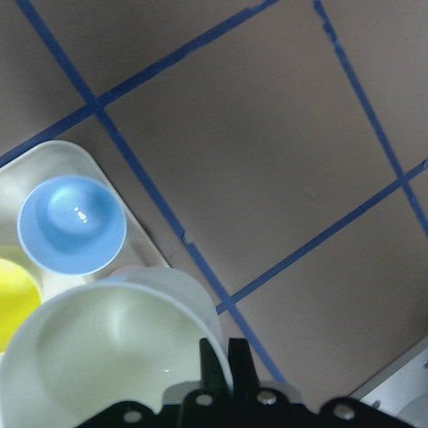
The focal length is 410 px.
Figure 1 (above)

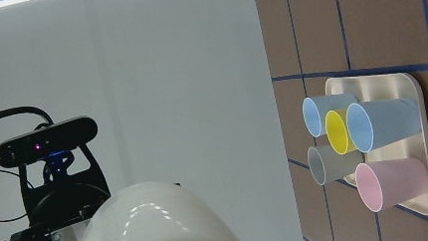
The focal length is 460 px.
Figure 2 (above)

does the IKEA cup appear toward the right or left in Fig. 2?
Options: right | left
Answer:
right
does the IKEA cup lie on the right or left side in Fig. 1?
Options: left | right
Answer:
left
